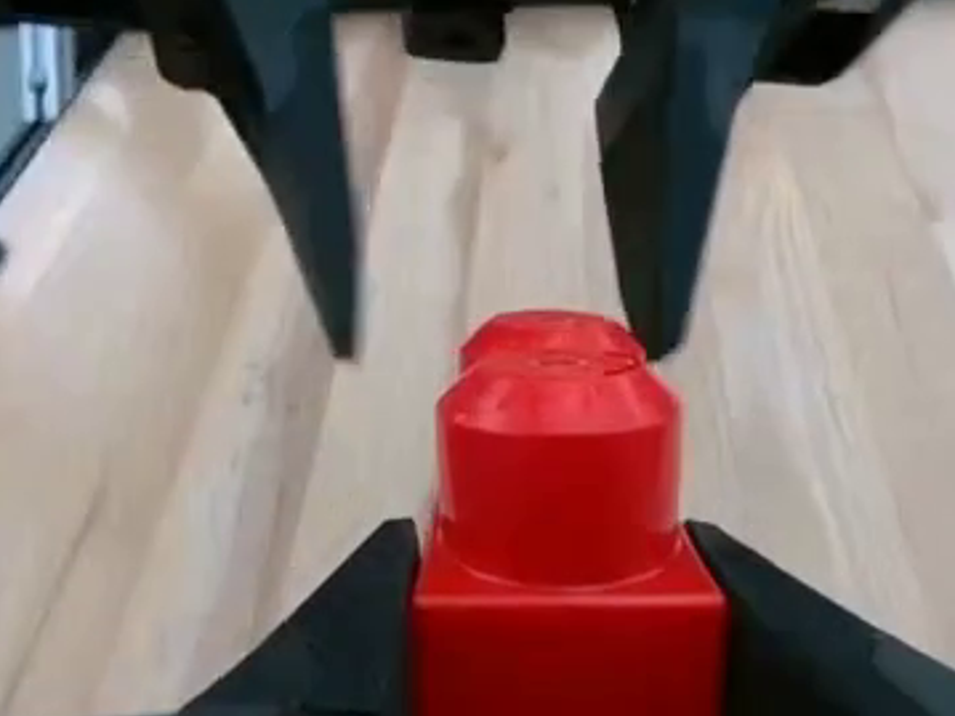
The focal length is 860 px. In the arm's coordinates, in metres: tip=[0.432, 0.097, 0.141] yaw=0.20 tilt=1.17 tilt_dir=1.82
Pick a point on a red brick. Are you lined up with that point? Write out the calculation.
Red brick: at (562, 554)
Going straight down, the gripper lands at: (562, 558)
Error right in the image ~ 0.000 m
Error up in the image ~ -0.016 m
Image right, in the arm's axes = (cos(yaw), sin(yaw)) = (cos(0.20), sin(0.20)) = (0.980, 0.199)
Image up, in the arm's axes = (-sin(yaw), cos(yaw)) = (-0.199, 0.980)
Move = error right * image right + error up * image up = 0.000 * (0.980, 0.199) + (-0.016) * (-0.199, 0.980) = (0.003, -0.016) m
Goal = tip + move = (0.432, 0.097) + (0.003, -0.016) = (0.435, 0.081) m
Distance to move = sqrt(0.003**2 + (-0.016)**2) = 0.016 m
Lined up (within 0.02 m)? 0.016 < 0.02, so yes
